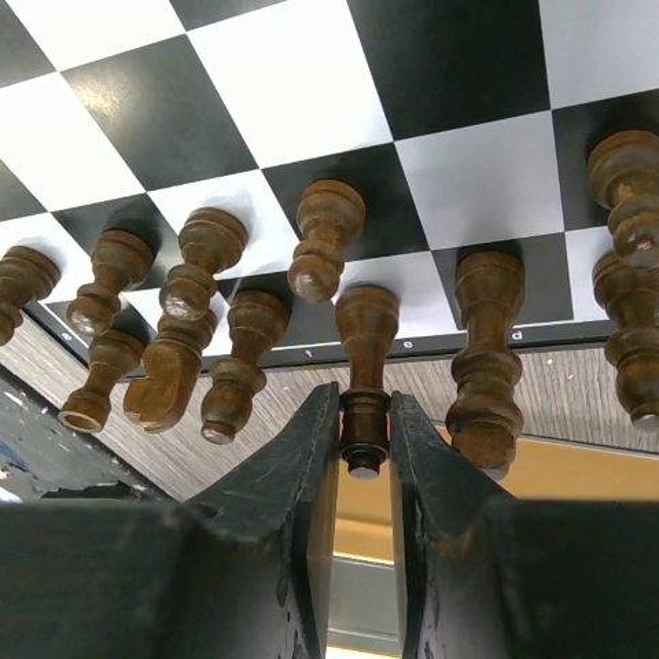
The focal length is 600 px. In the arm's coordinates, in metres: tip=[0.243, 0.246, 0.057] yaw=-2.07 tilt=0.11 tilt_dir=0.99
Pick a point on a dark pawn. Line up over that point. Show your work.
Dark pawn: at (26, 268)
Going straight down, the gripper lands at: (376, 312)
Error right in the image: about -0.098 m
Error up in the image: about 0.010 m
Image right, in the arm's axes = (cos(yaw), sin(yaw)) = (cos(-2.07), sin(-2.07)) = (-0.479, -0.878)
Image up, in the arm's axes = (-sin(yaw), cos(yaw)) = (0.878, -0.479)
Move = error right * image right + error up * image up = -0.098 * (-0.479, -0.878) + 0.010 * (0.878, -0.479) = (0.056, 0.081) m
Goal = tip + move = (0.243, 0.246) + (0.056, 0.081) = (0.299, 0.327) m
Length of the move = sqrt(0.056^2 + 0.081^2) = 0.098 m
Lined up already (within 0.02 m)? 0.098 >= 0.02, so no
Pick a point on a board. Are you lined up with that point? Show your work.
Board: at (54, 120)
Going straight down, the gripper lands at: (376, 312)
Error right in the image: about -0.072 m
Error up in the image: about 0.055 m
Image right, in the arm's axes = (cos(yaw), sin(yaw)) = (cos(-2.07), sin(-2.07)) = (-0.479, -0.878)
Image up, in the arm's axes = (-sin(yaw), cos(yaw)) = (0.878, -0.479)
Move = error right * image right + error up * image up = -0.072 * (-0.479, -0.878) + 0.055 * (0.878, -0.479) = (0.083, 0.037) m
Goal = tip + move = (0.243, 0.246) + (0.083, 0.037) = (0.326, 0.283) m
Length of the move = sqrt(0.083^2 + 0.037^2) = 0.091 m
Lined up (within 0.02 m)? 0.091 >= 0.02, so no
